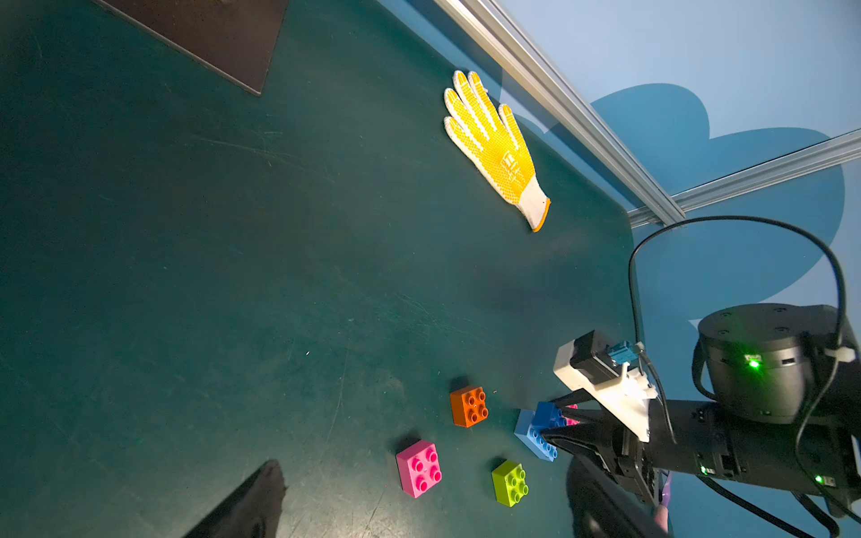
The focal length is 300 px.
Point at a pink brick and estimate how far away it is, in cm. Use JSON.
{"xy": [417, 460], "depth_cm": 25.5}
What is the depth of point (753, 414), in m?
0.209
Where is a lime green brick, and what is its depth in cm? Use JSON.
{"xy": [509, 475], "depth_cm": 33.0}
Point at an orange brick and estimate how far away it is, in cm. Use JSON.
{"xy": [467, 398], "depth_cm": 30.2}
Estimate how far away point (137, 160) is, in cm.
19.0
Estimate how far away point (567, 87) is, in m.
0.425
